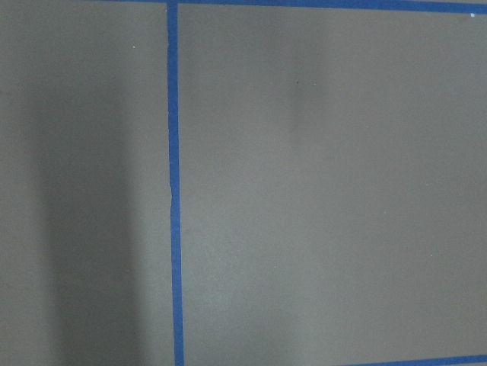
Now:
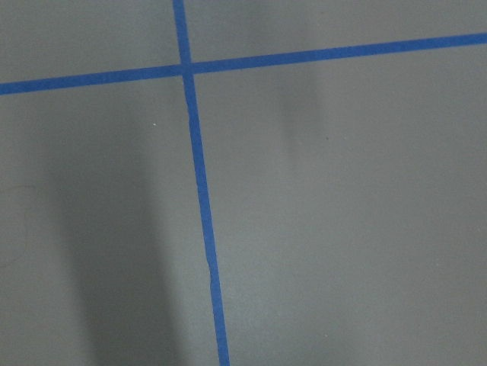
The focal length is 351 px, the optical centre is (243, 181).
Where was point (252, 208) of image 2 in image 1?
[218, 141]
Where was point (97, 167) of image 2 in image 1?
[73, 80]
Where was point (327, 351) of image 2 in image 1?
[272, 285]
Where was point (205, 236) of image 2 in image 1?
[170, 162]
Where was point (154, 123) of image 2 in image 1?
[134, 46]
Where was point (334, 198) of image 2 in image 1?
[296, 142]
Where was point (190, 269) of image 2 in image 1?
[153, 191]
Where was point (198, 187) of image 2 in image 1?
[169, 113]
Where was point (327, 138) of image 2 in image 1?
[297, 84]
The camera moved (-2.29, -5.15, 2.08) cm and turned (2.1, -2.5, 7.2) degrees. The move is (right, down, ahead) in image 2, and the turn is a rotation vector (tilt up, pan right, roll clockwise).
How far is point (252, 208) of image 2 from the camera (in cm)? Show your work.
Match in image 1: (218, 141)
Lens distortion: small
With the camera's turn undone = (218, 141) rotated by (-2.1, 2.5, -7.2) degrees = (229, 156)
Parallax in y = 156 - 208 = -52 px
Pixels from centre = 156 - 181 = -25 px
Depth = (focal length * move down - pixels from centre * move ahead) / parallax = (351 * (-5.15) - (-25) * 2.08) / (-52) = (-1807.65 - (-52)) / (-52) = -1755.65 / (-52) = 33.8 cm
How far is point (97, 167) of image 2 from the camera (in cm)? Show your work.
Match in image 1: (73, 80)
Lens distortion: small
With the camera's turn undone = (73, 80) rotated by (-2.1, 2.5, -7.2) degrees = (83, 116)
Parallax in y = 116 - 167 = -51 px
Pixels from centre = 116 - 181 = -65 px
Depth = (focal length * move down - pixels from centre * move ahead) / parallax = (351 * (-5.15) - (-65) * 2.08) / (-51) = (-1807.65 - (-135.2)) / (-51) = -1672.45 / (-51) = 32.8 cm
